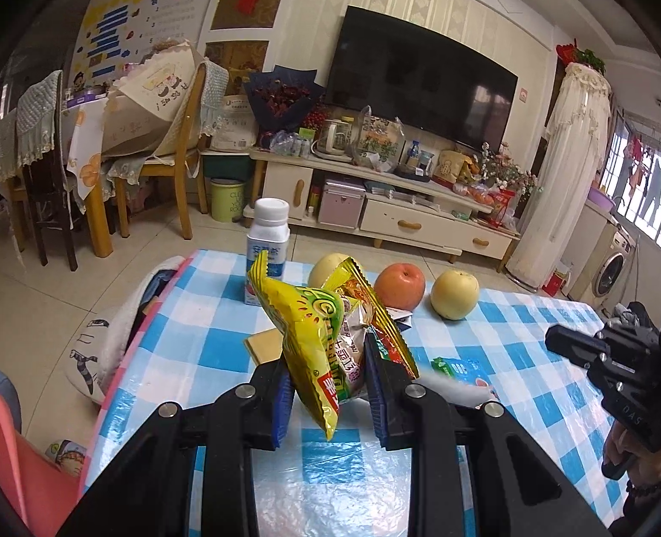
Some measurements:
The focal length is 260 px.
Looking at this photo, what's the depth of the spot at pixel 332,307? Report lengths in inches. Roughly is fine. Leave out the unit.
4
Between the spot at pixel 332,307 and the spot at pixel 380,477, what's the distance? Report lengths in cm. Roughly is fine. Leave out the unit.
19
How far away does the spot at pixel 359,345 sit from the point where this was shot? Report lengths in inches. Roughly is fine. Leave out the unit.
4
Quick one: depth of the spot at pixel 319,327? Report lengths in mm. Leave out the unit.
94
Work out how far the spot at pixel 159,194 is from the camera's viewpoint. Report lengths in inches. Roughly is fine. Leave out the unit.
59
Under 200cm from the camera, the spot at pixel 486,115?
yes
